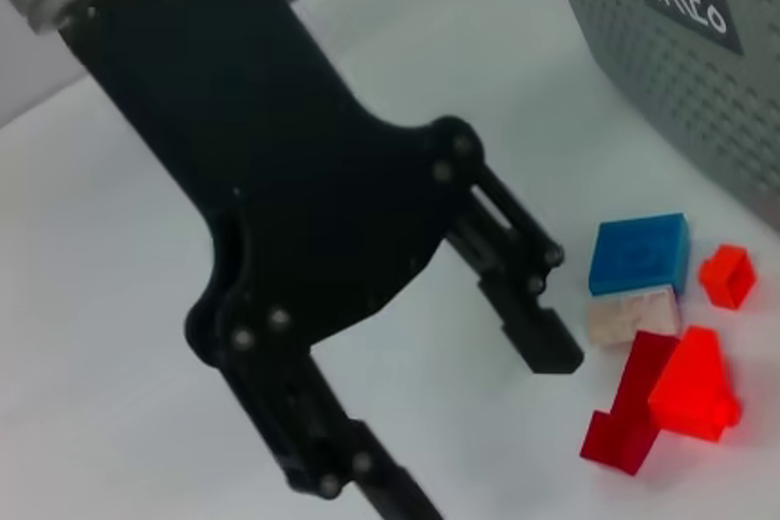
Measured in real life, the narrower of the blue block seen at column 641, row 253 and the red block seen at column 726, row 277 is the red block.
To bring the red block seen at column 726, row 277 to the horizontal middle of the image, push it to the left.
